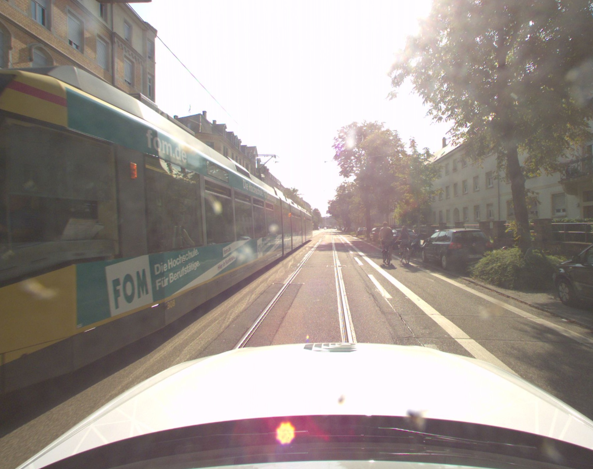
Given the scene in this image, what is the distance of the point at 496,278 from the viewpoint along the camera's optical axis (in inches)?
317

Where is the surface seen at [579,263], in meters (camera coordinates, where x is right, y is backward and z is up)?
(5.25, -5.43, -0.54)

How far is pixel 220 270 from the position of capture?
6.53 metres

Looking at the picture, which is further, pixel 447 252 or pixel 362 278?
pixel 447 252

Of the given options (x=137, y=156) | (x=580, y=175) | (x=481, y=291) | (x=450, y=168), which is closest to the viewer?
(x=137, y=156)

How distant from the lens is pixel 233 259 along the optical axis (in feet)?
24.3

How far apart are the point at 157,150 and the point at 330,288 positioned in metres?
4.98

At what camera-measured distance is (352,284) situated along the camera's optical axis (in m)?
8.45

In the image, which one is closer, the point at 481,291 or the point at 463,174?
the point at 481,291

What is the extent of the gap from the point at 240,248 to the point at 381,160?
21884mm

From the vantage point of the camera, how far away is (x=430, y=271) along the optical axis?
11.2m

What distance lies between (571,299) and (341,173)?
119 feet

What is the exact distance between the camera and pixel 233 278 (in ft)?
24.1

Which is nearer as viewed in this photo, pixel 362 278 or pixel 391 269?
pixel 362 278

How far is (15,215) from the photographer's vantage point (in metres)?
4.49

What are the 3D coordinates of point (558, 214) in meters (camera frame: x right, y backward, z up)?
(17.66, -19.74, 1.34)

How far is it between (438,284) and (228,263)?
550 cm

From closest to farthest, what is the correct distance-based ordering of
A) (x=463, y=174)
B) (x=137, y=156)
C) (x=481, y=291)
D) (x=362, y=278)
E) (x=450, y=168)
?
1. (x=137, y=156)
2. (x=481, y=291)
3. (x=362, y=278)
4. (x=463, y=174)
5. (x=450, y=168)

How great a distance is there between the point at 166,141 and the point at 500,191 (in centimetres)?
2962

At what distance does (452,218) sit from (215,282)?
38134 mm

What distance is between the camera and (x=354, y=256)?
16727 millimetres

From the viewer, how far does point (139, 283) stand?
402 cm

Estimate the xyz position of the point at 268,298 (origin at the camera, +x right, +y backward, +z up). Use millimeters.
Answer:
(-574, -6943, -1357)
